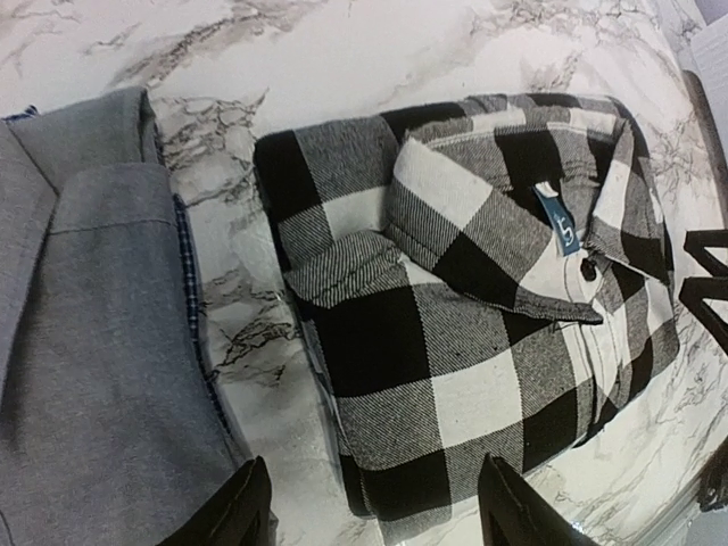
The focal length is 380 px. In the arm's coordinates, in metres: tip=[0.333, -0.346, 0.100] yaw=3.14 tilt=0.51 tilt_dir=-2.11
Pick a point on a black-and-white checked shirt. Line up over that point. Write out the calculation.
Black-and-white checked shirt: pixel (466, 340)
Spot straight below the gripper: (342, 423)
Offset right in the picture ≈ 0.047 m
Offset up in the picture ≈ 0.029 m
Picture right, in the arm's axes = (cos(yaw), sin(yaw)) = (cos(3.14), sin(3.14)) = (-1.000, 0.002)
Picture up, in the arm's axes = (-sin(yaw), cos(yaw)) = (-0.002, -1.000)
Move = offset right × picture right + offset up × picture up = 0.047 × (-1.000, 0.002) + 0.029 × (-0.002, -1.000) = (-0.047, -0.029) m
New position = tip + move = (0.333, -0.346) + (-0.047, -0.029) = (0.286, -0.375) m
Distance to move = √((-0.047)² + (-0.029)²) = 0.055 m
Lined up already (within 0.02 m)? 0.055 ≥ 0.02, so no
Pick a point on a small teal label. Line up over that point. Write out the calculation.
Small teal label: pixel (560, 218)
Spot straight below the gripper: (342, 423)
Offset right in the picture ≈ 0.101 m
Offset up in the picture ≈ 0.079 m
Picture right, in the arm's axes = (cos(yaw), sin(yaw)) = (cos(3.14), sin(3.14)) = (-1.000, 0.002)
Picture up, in the arm's axes = (-sin(yaw), cos(yaw)) = (-0.002, -1.000)
Move = offset right × picture right + offset up × picture up = 0.101 × (-1.000, 0.002) + 0.079 × (-0.002, -1.000) = (-0.101, -0.079) m
New position = tip + move = (0.333, -0.346) + (-0.101, -0.079) = (0.232, -0.425) m
Distance to move = √((-0.101)² + (-0.079)²) = 0.128 m
Lined up already (within 0.02 m)? 0.128 ≥ 0.02, so no
